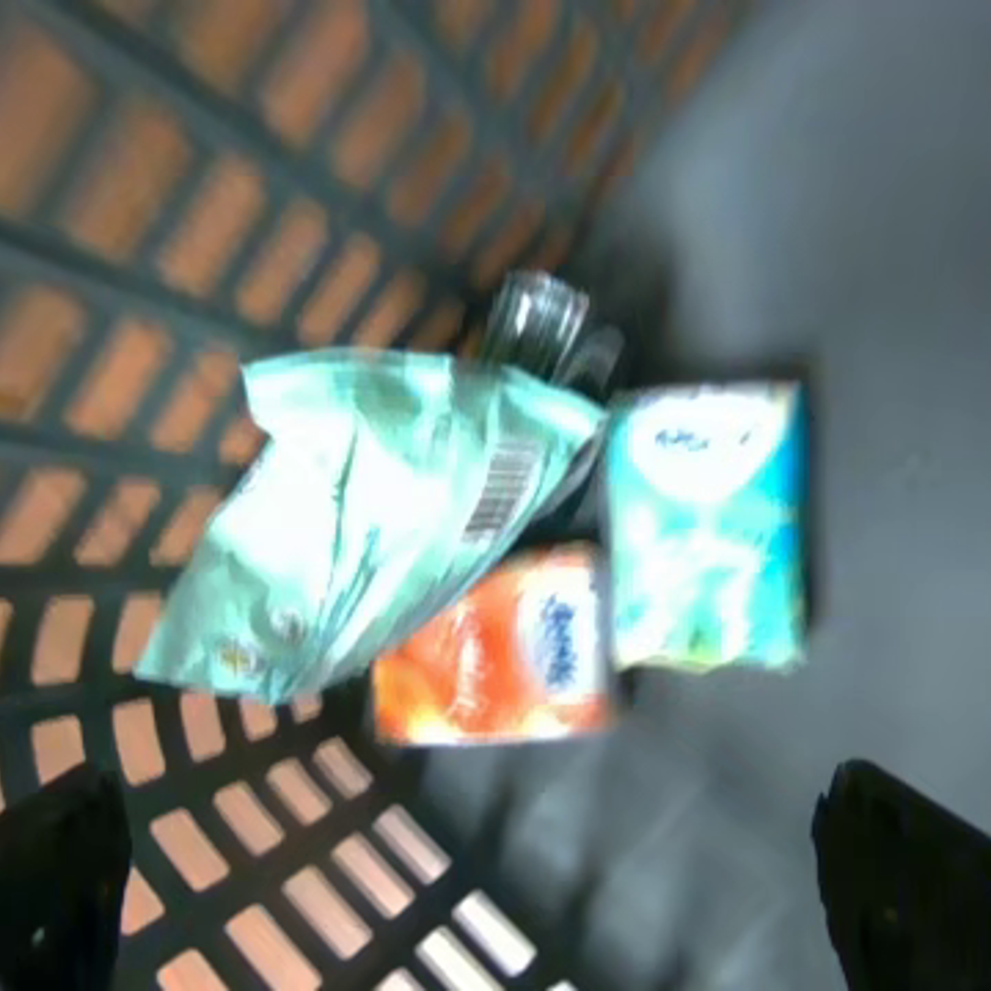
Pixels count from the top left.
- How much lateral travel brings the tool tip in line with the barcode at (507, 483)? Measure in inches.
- right by 0.4 in
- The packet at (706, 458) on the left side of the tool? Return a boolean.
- false
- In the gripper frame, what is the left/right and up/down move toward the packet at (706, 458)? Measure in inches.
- right by 2.6 in / down by 1.0 in
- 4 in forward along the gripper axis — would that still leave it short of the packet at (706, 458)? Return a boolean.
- true
